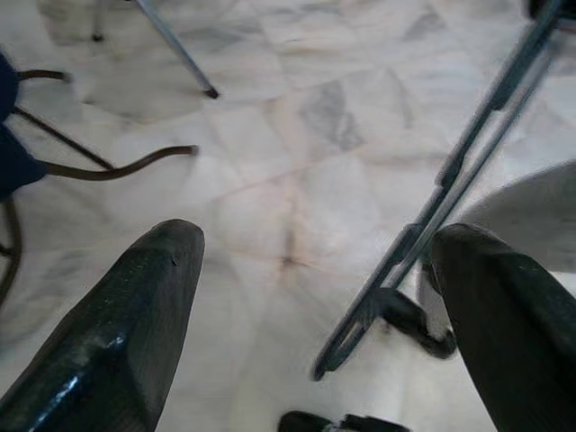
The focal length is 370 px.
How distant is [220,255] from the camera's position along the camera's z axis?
861mm

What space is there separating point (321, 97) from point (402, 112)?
23.6cm

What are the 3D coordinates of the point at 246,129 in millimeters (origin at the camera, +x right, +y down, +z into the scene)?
(-125, -236, 1006)

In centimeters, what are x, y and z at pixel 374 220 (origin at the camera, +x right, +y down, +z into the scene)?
(20.5, 1.4, 90.8)

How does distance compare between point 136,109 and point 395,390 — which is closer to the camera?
point 395,390

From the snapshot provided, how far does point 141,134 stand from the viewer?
98.7 centimetres

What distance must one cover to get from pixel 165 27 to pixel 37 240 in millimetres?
604

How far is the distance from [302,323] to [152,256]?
76.3cm

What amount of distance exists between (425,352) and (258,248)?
0.427 m

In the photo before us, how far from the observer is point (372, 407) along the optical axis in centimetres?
72.6

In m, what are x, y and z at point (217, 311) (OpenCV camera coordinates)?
(-0.164, 0.213, 0.808)

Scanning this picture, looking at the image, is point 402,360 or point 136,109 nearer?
point 402,360

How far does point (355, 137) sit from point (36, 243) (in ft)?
2.780

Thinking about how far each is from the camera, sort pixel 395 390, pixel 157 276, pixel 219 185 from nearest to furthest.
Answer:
pixel 157 276, pixel 395 390, pixel 219 185

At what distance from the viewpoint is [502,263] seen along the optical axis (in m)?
0.071

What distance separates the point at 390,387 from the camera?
29.16 inches

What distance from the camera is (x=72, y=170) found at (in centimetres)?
69.4

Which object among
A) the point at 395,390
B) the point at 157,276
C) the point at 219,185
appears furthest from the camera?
the point at 219,185

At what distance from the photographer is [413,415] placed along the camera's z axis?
2.368 feet

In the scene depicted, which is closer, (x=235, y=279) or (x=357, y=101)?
(x=235, y=279)

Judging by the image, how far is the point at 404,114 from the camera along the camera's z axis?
1.046 metres

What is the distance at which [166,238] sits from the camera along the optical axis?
0.259 feet

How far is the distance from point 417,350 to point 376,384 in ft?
0.370
